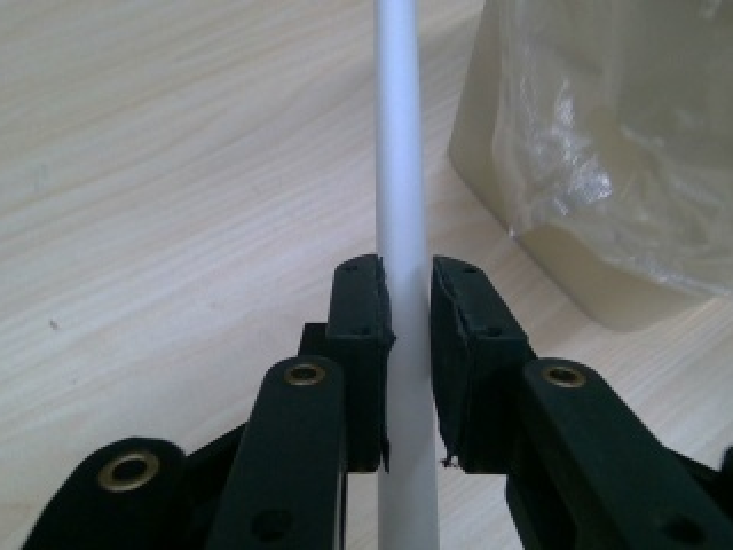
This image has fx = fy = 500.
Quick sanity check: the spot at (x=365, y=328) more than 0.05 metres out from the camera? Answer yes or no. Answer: yes
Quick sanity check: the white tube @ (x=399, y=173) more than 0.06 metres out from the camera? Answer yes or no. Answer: yes
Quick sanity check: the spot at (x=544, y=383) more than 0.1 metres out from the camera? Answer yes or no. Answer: no
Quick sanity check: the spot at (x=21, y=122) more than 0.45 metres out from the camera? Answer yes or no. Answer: no
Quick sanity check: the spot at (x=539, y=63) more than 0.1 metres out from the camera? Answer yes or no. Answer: yes
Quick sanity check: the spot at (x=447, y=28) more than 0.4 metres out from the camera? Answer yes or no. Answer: no
